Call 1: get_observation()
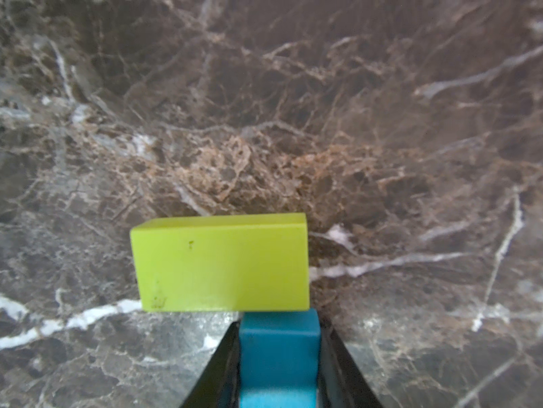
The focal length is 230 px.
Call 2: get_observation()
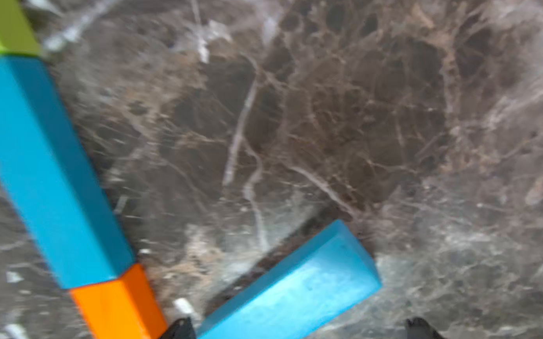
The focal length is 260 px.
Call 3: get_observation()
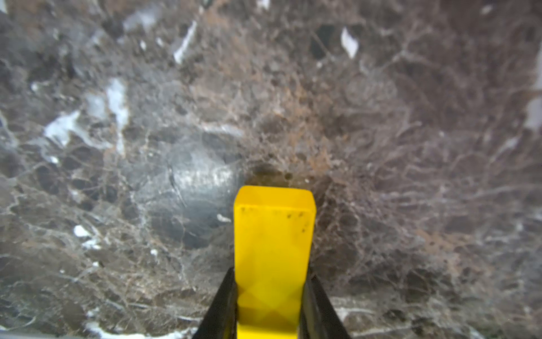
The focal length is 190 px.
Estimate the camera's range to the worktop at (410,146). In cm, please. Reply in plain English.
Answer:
The worktop at (410,146) lies at roughly 7.2 cm from the camera.
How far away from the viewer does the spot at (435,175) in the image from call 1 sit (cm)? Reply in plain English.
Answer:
The z-distance from the camera to the spot at (435,175) in the image from call 1 is 8.1 cm.
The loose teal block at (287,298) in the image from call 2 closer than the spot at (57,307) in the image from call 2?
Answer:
yes
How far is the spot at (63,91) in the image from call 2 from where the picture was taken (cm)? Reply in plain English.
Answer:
The range from the camera to the spot at (63,91) in the image from call 2 is 12.2 cm.
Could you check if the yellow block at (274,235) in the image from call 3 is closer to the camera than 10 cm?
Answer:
yes
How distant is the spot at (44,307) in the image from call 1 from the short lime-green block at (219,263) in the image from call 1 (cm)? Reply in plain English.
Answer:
In the real scene, the short lime-green block at (219,263) in the image from call 1 and the spot at (44,307) in the image from call 1 are separated by 9.5 cm, point to point.
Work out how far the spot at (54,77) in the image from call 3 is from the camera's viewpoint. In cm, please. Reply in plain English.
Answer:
The image puts the spot at (54,77) in the image from call 3 at a depth of 7.3 cm.
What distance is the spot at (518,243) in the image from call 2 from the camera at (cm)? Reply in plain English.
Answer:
The range from the camera to the spot at (518,243) in the image from call 2 is 10.0 cm.
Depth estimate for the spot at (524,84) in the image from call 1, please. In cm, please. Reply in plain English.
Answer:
The scene depth at the spot at (524,84) in the image from call 1 is 7.3 cm.
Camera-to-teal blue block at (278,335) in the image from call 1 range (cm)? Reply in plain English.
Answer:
The estimated depth of the teal blue block at (278,335) in the image from call 1 from the camera is 7.7 cm.
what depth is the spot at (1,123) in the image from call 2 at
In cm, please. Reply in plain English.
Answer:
From the lens, the spot at (1,123) in the image from call 2 is about 11.3 cm away.
